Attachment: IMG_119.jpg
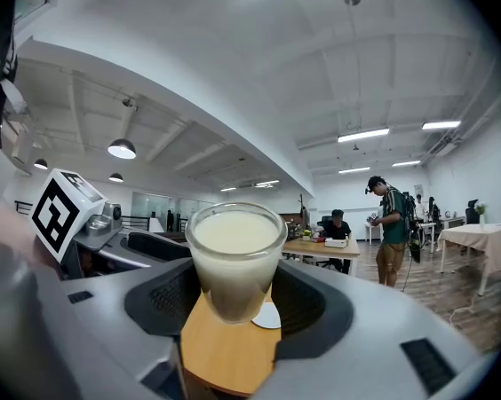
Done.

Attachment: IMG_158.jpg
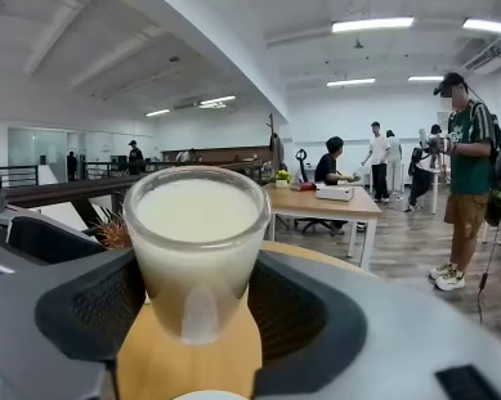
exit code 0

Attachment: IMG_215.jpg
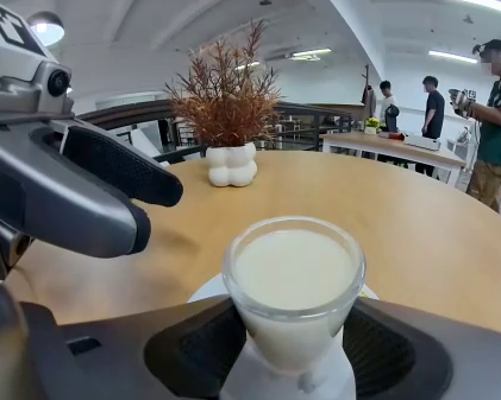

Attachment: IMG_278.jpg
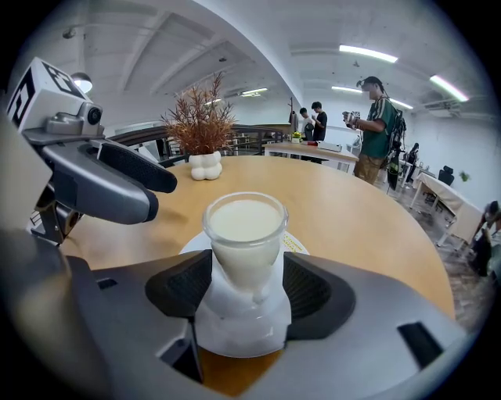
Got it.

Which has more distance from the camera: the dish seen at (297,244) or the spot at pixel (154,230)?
The spot at pixel (154,230).
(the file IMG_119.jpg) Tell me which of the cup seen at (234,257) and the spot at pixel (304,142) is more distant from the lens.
The spot at pixel (304,142).
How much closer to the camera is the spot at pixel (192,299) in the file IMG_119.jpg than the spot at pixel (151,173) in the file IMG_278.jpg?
0.03 m.
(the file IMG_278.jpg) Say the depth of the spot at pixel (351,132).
Around 3.94 m.
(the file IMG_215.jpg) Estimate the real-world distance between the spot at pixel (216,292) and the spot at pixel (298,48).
Around 6.51 m.
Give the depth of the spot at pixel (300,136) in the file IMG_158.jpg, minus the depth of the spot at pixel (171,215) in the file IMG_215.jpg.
5.82 m.
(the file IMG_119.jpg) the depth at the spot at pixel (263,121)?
Around 2.24 m.
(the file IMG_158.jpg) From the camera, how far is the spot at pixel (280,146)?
Around 2.75 m.
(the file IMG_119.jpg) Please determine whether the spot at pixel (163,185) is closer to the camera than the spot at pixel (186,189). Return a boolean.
True
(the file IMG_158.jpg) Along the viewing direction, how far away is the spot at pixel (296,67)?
Around 4.62 m.
